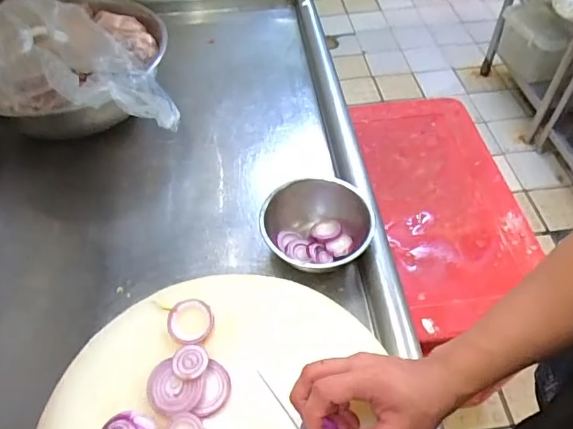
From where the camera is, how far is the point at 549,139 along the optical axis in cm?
178.2

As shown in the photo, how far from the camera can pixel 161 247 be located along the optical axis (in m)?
0.677

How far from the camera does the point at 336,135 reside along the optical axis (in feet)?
2.612

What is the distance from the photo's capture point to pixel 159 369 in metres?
0.465

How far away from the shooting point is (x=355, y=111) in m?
1.195

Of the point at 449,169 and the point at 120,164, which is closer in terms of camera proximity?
the point at 120,164

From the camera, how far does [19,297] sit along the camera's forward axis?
603mm

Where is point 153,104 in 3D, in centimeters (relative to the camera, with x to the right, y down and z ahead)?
(-19.4, -16.1, 67.1)

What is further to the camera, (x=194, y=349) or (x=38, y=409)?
(x=38, y=409)

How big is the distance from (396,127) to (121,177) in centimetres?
70.9

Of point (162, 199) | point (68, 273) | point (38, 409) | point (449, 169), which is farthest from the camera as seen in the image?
point (449, 169)

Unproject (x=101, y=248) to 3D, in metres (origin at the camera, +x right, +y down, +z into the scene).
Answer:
(-0.277, 0.051, 0.690)

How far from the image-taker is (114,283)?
0.638m

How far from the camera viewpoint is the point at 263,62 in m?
0.943

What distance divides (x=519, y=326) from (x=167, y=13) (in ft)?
3.164

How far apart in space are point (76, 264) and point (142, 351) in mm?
244

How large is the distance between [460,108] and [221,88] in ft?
2.174

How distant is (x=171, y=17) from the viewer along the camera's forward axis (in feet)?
3.385

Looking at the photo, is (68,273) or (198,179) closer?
(68,273)

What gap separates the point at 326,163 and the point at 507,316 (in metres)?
0.382

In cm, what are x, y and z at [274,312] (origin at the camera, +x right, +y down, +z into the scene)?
(-1.3, 11.1, 52.1)

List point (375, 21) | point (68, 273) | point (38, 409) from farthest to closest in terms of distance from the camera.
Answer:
point (375, 21) → point (68, 273) → point (38, 409)

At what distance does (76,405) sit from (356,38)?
2.246 metres
